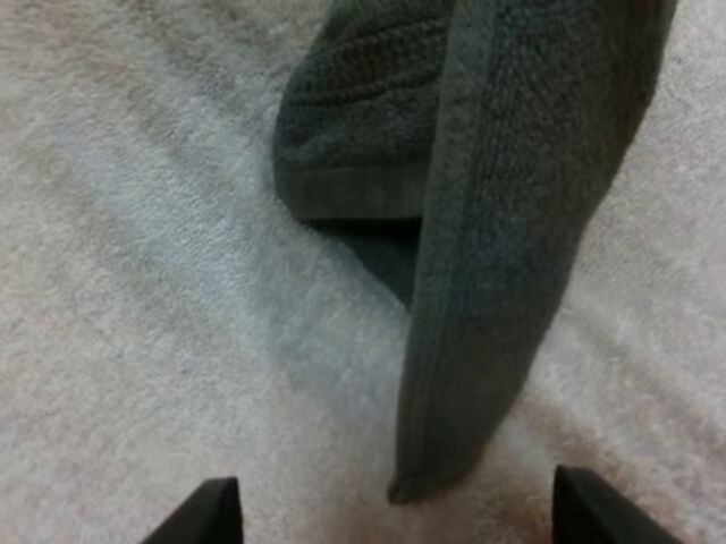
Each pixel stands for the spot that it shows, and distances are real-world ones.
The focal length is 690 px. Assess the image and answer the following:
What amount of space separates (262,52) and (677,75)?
18.0 cm

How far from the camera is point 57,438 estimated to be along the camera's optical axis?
0.822ft

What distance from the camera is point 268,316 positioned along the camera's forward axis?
26.5 centimetres

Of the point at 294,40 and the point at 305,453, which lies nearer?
the point at 305,453

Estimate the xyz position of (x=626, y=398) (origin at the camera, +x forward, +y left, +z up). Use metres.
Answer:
(0.255, -0.093, -0.042)

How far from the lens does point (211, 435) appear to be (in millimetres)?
250

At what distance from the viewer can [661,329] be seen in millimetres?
263

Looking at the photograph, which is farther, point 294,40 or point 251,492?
point 294,40

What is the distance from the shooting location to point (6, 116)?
0.294 meters

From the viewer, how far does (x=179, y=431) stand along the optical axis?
0.251 m

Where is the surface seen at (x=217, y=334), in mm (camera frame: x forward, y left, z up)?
(262, 58, -20)

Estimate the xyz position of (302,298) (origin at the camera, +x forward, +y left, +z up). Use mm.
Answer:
(267, 27, -6)

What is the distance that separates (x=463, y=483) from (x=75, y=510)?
5.34 inches

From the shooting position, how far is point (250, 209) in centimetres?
27.9

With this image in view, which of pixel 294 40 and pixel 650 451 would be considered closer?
pixel 650 451

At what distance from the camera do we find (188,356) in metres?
0.260

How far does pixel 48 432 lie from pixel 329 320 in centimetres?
10.9

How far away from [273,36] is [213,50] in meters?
0.027

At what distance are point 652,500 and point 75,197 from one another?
0.247 m

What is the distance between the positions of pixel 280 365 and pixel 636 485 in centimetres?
13.4

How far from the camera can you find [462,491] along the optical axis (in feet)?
0.800
